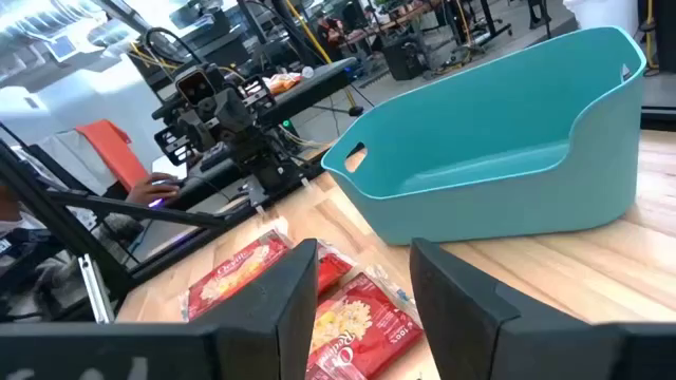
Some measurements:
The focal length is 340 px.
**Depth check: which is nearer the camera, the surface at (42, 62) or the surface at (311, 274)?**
The surface at (311, 274).

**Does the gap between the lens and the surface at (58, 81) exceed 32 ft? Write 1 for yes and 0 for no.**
0

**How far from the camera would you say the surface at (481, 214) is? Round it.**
1 ft.

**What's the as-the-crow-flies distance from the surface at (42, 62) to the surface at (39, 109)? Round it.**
2 ft.

